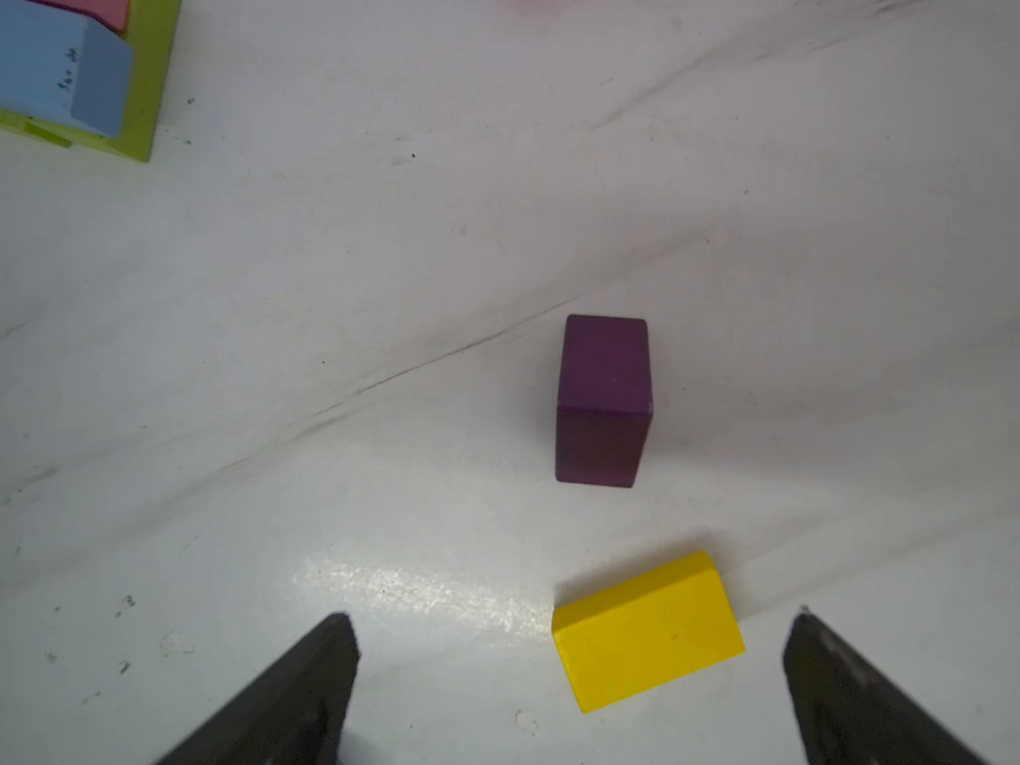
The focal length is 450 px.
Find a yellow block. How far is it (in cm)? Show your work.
Pixel: (653, 628)
Endpoints: (563, 663), (727, 599)
Apparent size = √((727 − 563)² + (663 − 599)²) = 176 px
Physical size ≈ 5.9 cm
Depth = focal length × physical size ÷ apparent size = 450 × 5.9 ÷ 176 = 15.1 cm
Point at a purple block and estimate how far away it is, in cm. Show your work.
Pixel: (604, 390)
Endpoints: (558, 397), (652, 404)
Apparent size = √((652 − 558)² + (404 − 397)²) = 94 px
Physical size ≈ 2.9 cm
Depth = focal length × physical size ÷ apparent size = 450 × 2.9 ÷ 94 = 13.9 cm
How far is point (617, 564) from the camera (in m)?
0.17
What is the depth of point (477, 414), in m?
0.17
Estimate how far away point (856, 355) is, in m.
0.16
